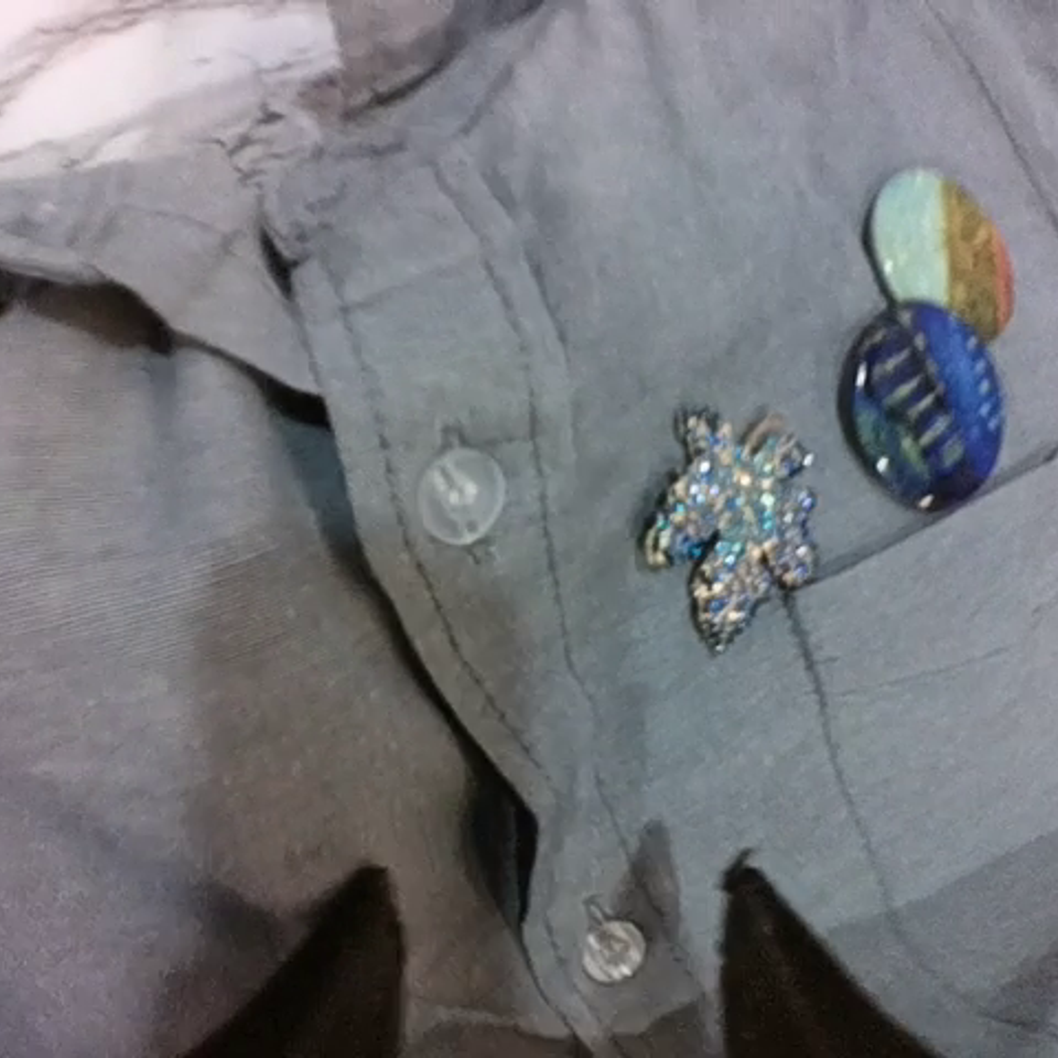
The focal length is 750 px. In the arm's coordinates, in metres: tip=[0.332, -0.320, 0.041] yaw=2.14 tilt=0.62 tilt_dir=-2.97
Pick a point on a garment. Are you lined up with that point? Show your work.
Garment: pixel (184, 673)
Going straight down, the gripper lands at: (532, 868)
Offset right in the picture: about -0.045 m
Offset up in the picture: about 0.034 m
Picture right, in the arm's axes = (cos(yaw), sin(yaw)) = (cos(2.14), sin(2.14)) = (-0.539, 0.842)
Picture up, in the arm's axes = (-sin(yaw), cos(yaw)) = (-0.842, -0.539)
Move = offset right * picture right + offset up * picture up = -0.045 * (-0.539, 0.842) + 0.034 * (-0.842, -0.539) = (-0.004, -0.056) m
Goal = tip + move = (0.332, -0.320) + (-0.004, -0.056) = (0.328, -0.376) m
Length of the move = sqrt((-0.004)^2 + (-0.056)^2) = 0.056 m
Lined up (within 0.02 m)? 0.056 >= 0.02, so no
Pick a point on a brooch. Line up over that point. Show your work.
Brooch: pixel (732, 516)
Going straight down, the gripper lands at: (532, 868)
Offset right in the picture: about 0.037 m
Offset up in the picture: about 0.057 m
Picture right, in the arm's axes = (cos(yaw), sin(yaw)) = (cos(2.14), sin(2.14)) = (-0.539, 0.842)
Picture up, in the arm's axes = (-sin(yaw), cos(yaw)) = (-0.842, -0.539)
Move = offset right * picture right + offset up * picture up = 0.037 * (-0.539, 0.842) + 0.057 * (-0.842, -0.539) = (-0.068, 0.000) m
Goal = tip + move = (0.332, -0.320) + (-0.068, 0.000) = (0.264, -0.320) m
Length of the move = sqrt((-0.068)^2 + 0.000^2) = 0.068 m
Lined up before the move (within 0.02 m)? 0.068 >= 0.02, so no
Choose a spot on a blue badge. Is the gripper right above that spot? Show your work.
Blue badge: pixel (920, 391)
Going straight down, the gripper lands at: (532, 868)
Offset right in the picture: about 0.081 m
Offset up in the picture: about 0.084 m
Picture right, in the arm's axes = (cos(yaw), sin(yaw)) = (cos(2.14), sin(2.14)) = (-0.539, 0.842)
Picture up, in the arm's axes = (-sin(yaw), cos(yaw)) = (-0.842, -0.539)
Move = offset right * picture right + offset up * picture up = 0.081 * (-0.539, 0.842) + 0.084 * (-0.842, -0.539) = (-0.114, 0.023) m
Goal = tip + move = (0.332, -0.320) + (-0.114, 0.023) = (0.218, -0.297) m
Length of the move = sqrt((-0.114)^2 + 0.023^2) = 0.116 m
Lined up (within 0.02 m)? 0.116 >= 0.02, so no
